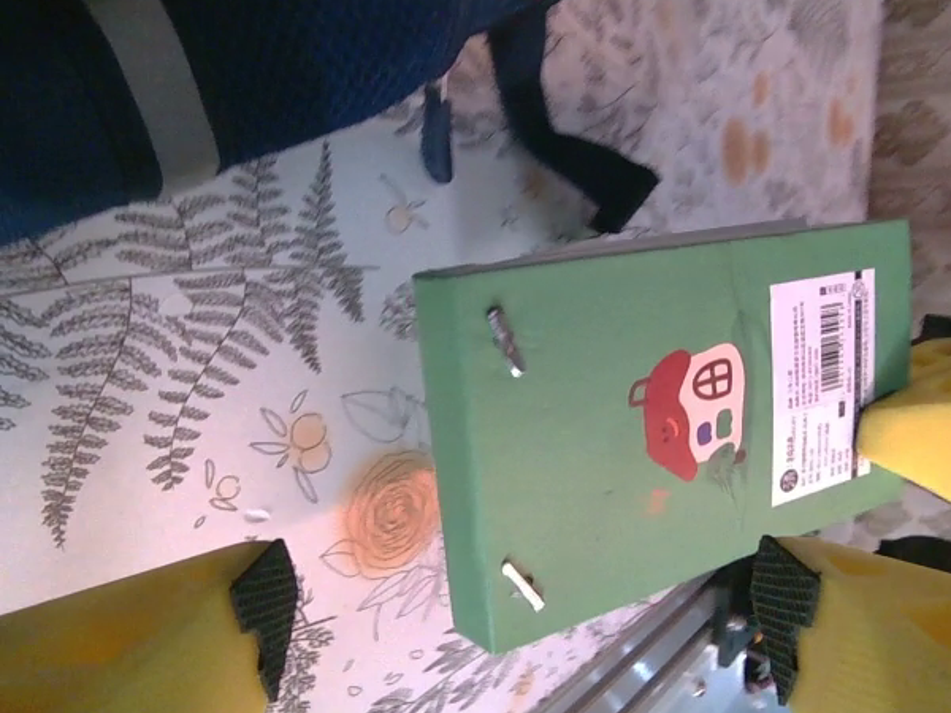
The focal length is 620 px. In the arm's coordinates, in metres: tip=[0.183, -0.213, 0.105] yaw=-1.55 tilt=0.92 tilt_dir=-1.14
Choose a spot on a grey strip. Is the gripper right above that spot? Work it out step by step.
Grey strip: at (124, 7)
Spot straight below the gripper: (234, 453)
Offset right in the image ≈ -0.033 m
Offset up in the image ≈ 0.084 m
Image right, in the arm's axes = (cos(yaw), sin(yaw)) = (cos(-1.55), sin(-1.55)) = (0.021, -1.000)
Image up, in the arm's axes = (-sin(yaw), cos(yaw)) = (1.000, 0.021)
Move = offset right × image right + offset up × image up = -0.033 × (0.021, -1.000) + 0.084 × (1.000, 0.021) = (0.083, 0.035) m
Goal = tip + move = (0.183, -0.213) + (0.083, 0.035) = (0.266, -0.178) m
Distance to move = √(0.083² + 0.035²) = 0.090 m
Lined up (within 0.02 m)? 0.090 ≥ 0.02, so no
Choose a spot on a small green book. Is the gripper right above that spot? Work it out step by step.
Small green book: at (642, 403)
Spot straight below the gripper: (234, 453)
Offset right in the image ≈ 0.064 m
Offset up in the image ≈ 0.012 m
Image right, in the arm's axes = (cos(yaw), sin(yaw)) = (cos(-1.55), sin(-1.55)) = (0.021, -1.000)
Image up, in the arm's axes = (-sin(yaw), cos(yaw)) = (1.000, 0.021)
Move = offset right × image right + offset up × image up = 0.064 × (0.021, -1.000) + 0.012 × (1.000, 0.021) = (0.013, -0.064) m
Goal = tip + move = (0.183, -0.213) + (0.013, -0.064) = (0.196, -0.277) m
Distance to move = √(0.013² + (-0.064)²) = 0.065 m
Lined up (within 0.02 m)? 0.065 ≥ 0.02, so no
